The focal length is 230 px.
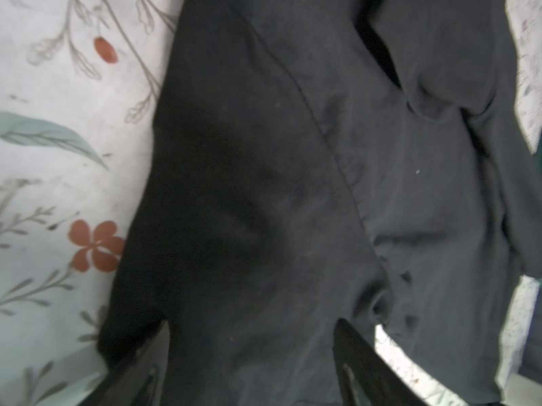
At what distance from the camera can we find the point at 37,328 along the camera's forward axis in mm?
69

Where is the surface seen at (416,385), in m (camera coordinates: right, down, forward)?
(0.145, 0.172, 0.245)

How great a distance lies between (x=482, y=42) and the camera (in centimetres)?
18.8

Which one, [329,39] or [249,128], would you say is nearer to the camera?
[249,128]

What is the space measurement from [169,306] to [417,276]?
201mm

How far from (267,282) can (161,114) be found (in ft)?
0.29

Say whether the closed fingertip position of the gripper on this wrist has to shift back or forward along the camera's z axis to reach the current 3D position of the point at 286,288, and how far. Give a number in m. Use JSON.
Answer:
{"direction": "forward", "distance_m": 0.038}

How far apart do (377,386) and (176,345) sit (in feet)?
0.25

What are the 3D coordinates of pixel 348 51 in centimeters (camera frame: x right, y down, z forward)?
(4.3, -8.1, 13.4)

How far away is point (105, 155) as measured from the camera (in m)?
0.08

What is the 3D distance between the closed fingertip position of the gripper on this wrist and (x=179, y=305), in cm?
3.1

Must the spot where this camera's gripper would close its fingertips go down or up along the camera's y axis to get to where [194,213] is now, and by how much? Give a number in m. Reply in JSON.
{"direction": "up", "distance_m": 0.047}

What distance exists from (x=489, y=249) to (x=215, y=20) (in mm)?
362

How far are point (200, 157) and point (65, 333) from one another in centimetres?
7.7

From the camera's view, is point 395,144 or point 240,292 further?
point 395,144

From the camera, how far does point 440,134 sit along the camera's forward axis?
0.21 meters

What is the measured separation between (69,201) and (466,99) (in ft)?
0.87

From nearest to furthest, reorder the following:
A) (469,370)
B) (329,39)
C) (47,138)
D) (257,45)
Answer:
(47,138) < (257,45) < (329,39) < (469,370)

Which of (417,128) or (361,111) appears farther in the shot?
(417,128)

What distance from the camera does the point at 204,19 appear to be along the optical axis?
89 millimetres

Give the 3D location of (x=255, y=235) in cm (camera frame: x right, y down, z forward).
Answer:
(-0.8, 1.6, 11.4)

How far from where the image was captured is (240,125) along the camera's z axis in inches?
4.00

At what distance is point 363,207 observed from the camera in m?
0.16

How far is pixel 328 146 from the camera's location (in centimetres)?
13.4

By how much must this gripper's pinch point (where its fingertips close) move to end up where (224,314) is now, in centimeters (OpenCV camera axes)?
(-1.2, -0.1, 1.3)

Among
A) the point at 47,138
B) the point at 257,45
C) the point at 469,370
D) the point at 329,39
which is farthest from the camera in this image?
the point at 469,370

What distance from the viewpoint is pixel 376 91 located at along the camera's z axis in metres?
0.15
